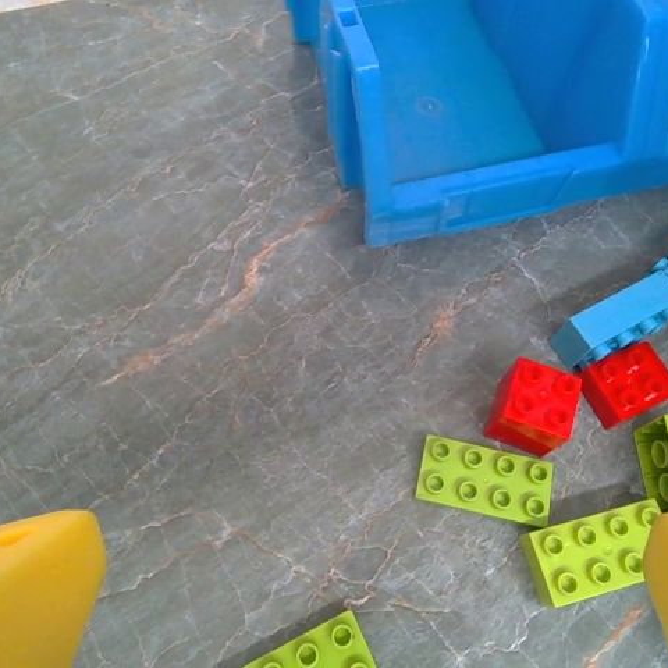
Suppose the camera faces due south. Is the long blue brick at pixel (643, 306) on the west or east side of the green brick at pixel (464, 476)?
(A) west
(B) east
(A)
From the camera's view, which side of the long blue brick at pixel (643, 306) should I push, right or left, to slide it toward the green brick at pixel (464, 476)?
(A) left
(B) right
(B)
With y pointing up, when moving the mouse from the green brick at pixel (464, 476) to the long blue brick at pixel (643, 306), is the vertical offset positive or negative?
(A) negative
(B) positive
(B)
